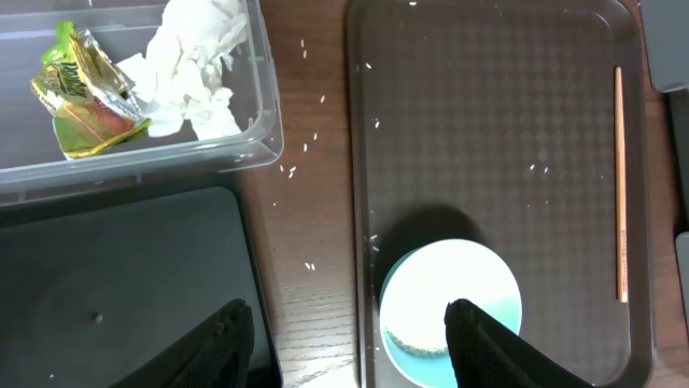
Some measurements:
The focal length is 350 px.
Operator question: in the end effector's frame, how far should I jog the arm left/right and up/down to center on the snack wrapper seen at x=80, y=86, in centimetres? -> Go 18.9 cm left and 3.3 cm up.
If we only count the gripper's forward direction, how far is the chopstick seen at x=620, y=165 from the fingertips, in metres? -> About 0.264 m, forward only.
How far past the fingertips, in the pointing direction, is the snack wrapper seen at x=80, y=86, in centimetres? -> It's 18.2 cm.
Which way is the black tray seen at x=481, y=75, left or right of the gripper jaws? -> I'm going with right.
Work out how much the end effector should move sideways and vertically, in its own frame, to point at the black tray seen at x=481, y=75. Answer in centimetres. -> You'd move 12.8 cm right and 2.7 cm up.
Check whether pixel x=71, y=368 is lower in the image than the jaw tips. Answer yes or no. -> Yes.
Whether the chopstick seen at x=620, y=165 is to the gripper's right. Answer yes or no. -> yes
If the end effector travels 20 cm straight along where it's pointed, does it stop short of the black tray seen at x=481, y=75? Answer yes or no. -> yes
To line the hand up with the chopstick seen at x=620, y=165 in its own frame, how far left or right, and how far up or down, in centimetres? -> It's 28.1 cm right and 5.8 cm down.
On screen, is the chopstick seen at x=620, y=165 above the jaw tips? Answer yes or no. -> Yes.
